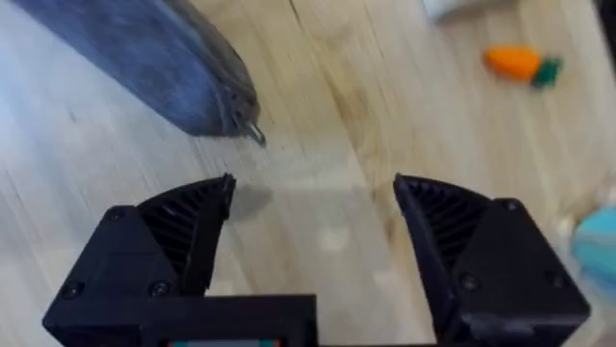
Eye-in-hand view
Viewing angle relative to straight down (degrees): 10
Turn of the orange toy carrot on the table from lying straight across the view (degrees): 13
